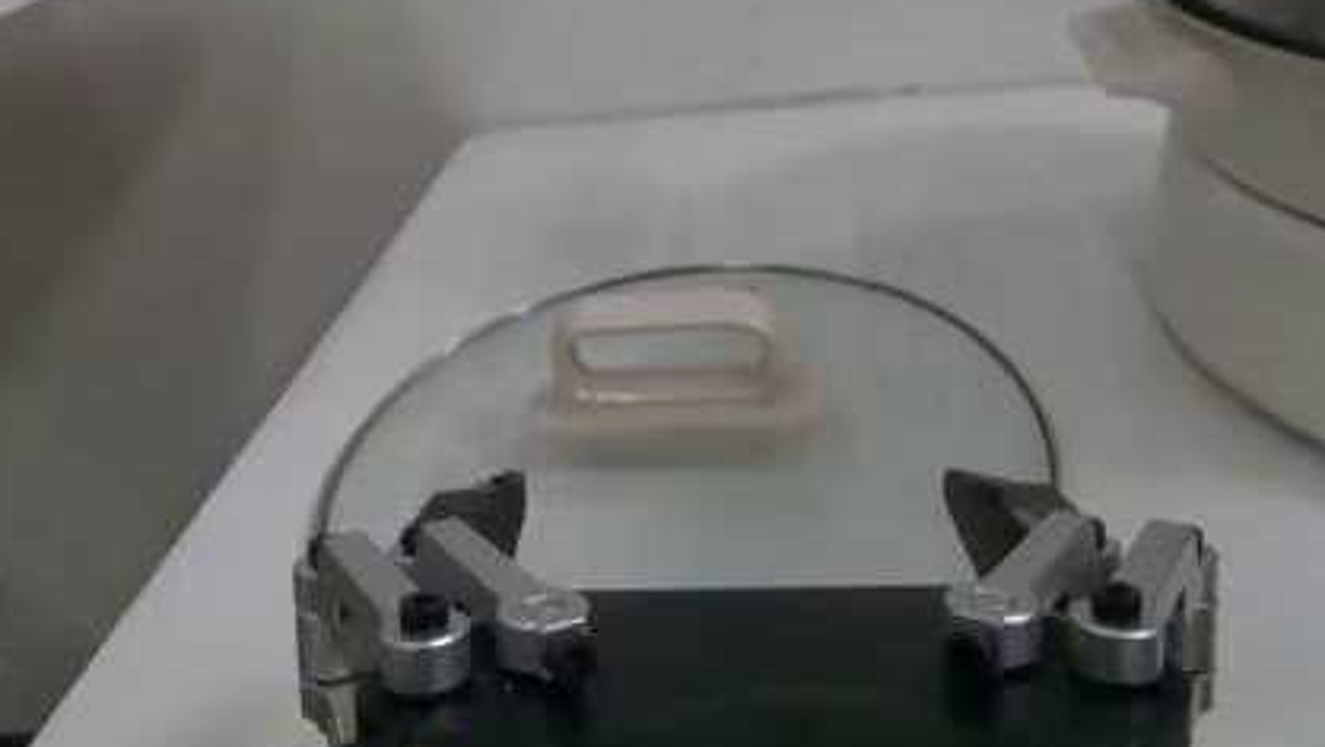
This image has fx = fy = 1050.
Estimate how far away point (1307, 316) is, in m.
0.354
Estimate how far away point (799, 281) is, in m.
0.520
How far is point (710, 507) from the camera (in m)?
0.389
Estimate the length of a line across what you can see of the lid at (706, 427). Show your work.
Physical size ≈ 28.7 cm
Opposite edges: (360, 427), (1046, 427)
Apparent size = 1046 - 360 = 686 px
